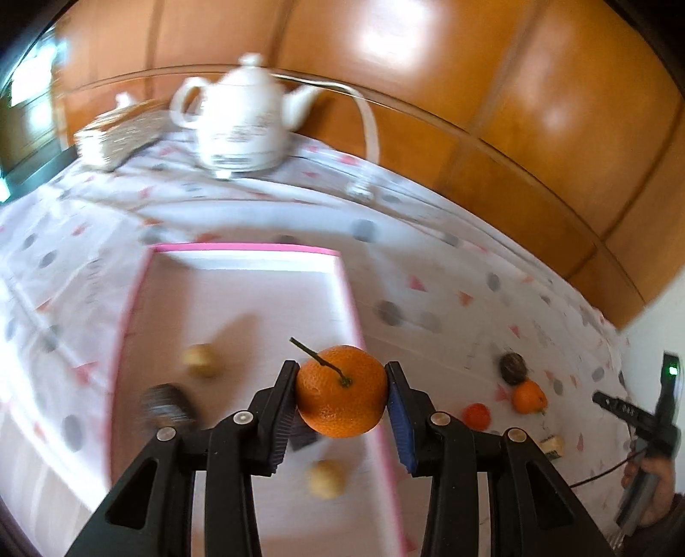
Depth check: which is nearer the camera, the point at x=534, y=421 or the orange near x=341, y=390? the orange near x=341, y=390
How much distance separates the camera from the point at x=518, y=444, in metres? roughly 0.055 m
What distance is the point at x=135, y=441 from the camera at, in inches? roughly 5.0 in
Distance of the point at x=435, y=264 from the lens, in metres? roughly 0.343 m
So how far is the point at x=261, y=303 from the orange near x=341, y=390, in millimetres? roughly 157 mm
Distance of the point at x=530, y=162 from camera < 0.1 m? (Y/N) N
